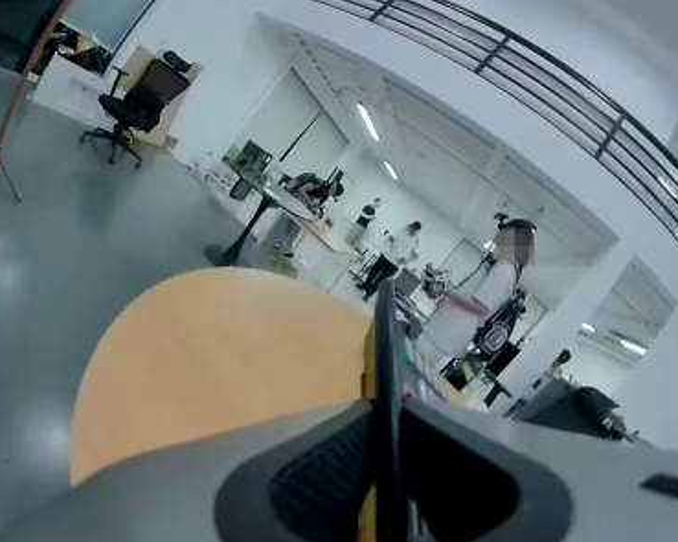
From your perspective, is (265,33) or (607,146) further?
(265,33)

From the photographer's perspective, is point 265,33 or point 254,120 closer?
point 265,33

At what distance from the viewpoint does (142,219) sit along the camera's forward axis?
197.9 cm

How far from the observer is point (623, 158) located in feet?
5.781

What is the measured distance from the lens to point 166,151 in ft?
12.388

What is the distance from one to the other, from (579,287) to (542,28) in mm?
3023

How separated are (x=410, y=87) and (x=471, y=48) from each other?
2.918 ft

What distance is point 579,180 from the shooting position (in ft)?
5.926

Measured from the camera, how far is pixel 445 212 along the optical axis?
490.9 centimetres

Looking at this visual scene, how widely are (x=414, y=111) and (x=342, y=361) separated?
3.825 metres

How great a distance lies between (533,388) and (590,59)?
365.1 cm

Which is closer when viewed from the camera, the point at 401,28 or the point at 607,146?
the point at 607,146

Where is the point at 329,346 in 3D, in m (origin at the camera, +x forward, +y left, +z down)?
(0.639, 0.024, 0.176)

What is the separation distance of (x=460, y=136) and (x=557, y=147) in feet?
4.723

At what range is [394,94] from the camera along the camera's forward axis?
3403 mm

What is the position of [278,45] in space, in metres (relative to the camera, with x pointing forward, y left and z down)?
(3.732, 1.104, -3.606)

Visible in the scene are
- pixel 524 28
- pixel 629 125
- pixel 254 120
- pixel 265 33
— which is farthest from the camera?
pixel 254 120

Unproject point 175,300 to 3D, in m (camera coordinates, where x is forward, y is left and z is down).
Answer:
(0.438, 0.271, 0.049)

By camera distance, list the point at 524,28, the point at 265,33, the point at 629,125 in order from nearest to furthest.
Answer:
1. the point at 629,125
2. the point at 524,28
3. the point at 265,33

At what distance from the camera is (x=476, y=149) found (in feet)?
10.014

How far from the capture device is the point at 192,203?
3.007 m

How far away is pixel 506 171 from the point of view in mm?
2920

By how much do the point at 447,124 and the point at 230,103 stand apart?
336.9 cm
